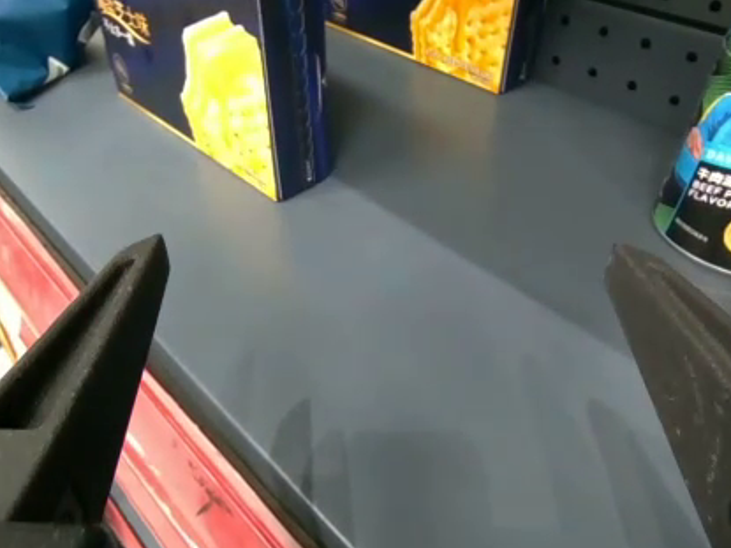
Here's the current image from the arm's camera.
distance camera to the dark blue boxes at 229,81 (centimetres):
29
the surface at 59,478 compared to the surface at 406,451, nearer:
surface at 59,478
measured depth of the shelf deck at 457,312 (centimetres):
26
